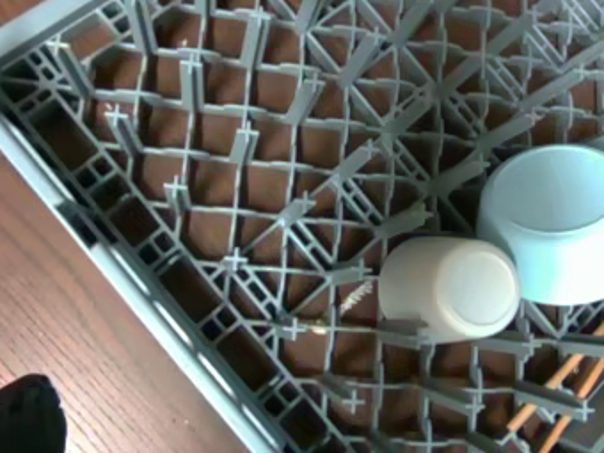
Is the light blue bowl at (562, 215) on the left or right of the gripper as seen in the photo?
Right
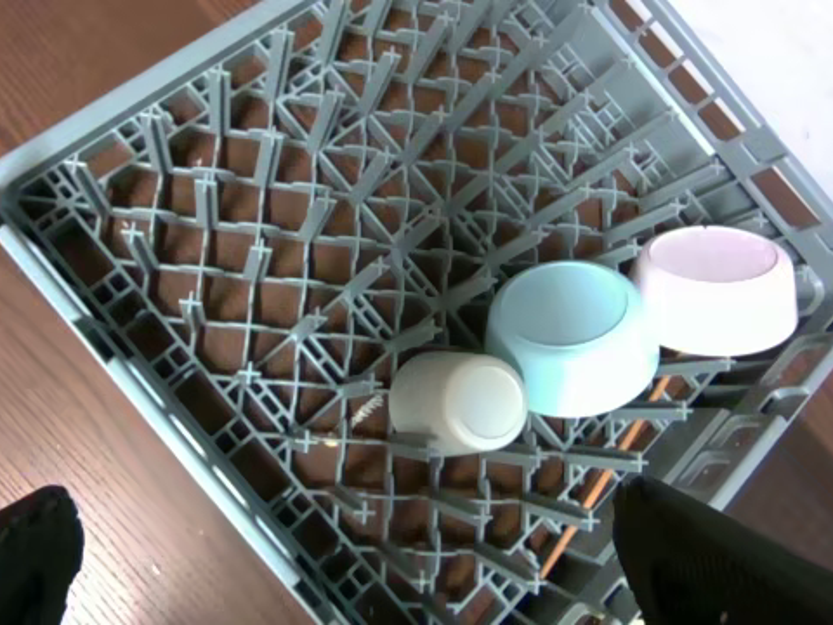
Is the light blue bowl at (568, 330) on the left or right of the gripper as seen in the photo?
Right
